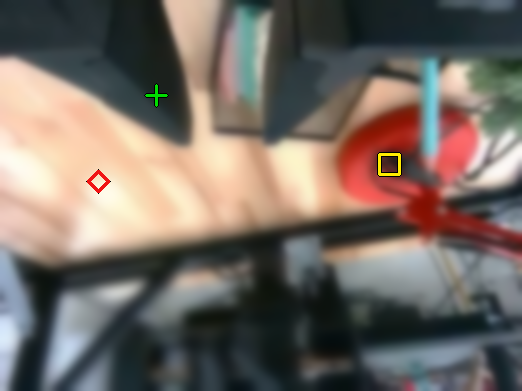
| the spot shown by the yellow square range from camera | 35.4 centimetres |
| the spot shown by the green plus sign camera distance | 7.7 centimetres |
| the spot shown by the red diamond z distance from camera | 39.6 centimetres |
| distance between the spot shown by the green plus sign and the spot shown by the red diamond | 35.7 centimetres |
